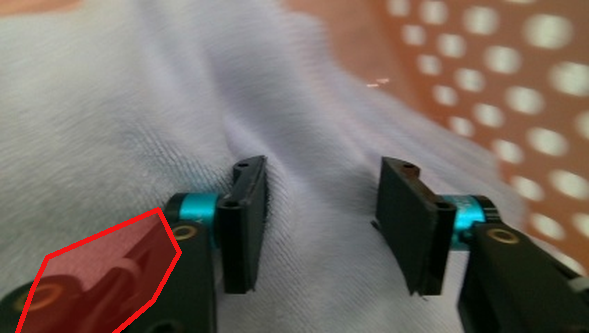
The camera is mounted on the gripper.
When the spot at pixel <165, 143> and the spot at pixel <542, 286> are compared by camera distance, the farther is the spot at pixel <165, 143>.
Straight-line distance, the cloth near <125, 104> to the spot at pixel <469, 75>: 12 centimeters.
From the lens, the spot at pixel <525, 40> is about 9 centimeters away.
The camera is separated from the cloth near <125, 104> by 9 centimeters.
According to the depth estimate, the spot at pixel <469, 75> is 11 centimeters from the camera.
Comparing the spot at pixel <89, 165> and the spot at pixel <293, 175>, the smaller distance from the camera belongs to the spot at pixel <89, 165>.
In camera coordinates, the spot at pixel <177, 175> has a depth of 10 centimeters.
